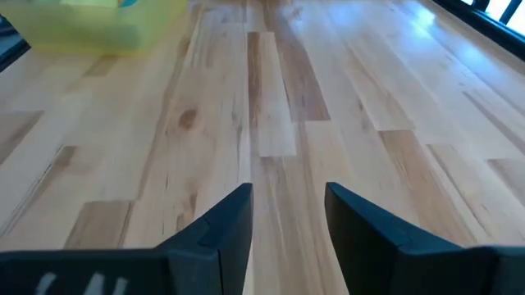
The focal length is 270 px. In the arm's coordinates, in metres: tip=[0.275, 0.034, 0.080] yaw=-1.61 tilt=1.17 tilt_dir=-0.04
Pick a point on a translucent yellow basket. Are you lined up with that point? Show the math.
Translucent yellow basket: at (84, 27)
Where the gripper would land if lowered vertically: (280, 277)
Error right in the picture ≈ -0.243 m
Error up in the picture ≈ 0.283 m
Picture right, in the arm's axes = (cos(yaw), sin(yaw)) = (cos(-1.61), sin(-1.61)) = (-0.039, -0.999)
Picture up, in the arm's axes = (-sin(yaw), cos(yaw)) = (0.999, -0.039)
Move = error right × picture right + error up × picture up = -0.243 × (-0.039, -0.999) + 0.283 × (0.999, -0.039) = (0.292, 0.232) m
Target = tip + move = (0.275, 0.034) + (0.292, 0.232) = (0.567, 0.266) m
Distance to move = √(0.292² + 0.232²) = 0.373 m
Lined up (within 0.02 m)? 0.373 ≥ 0.02, so no
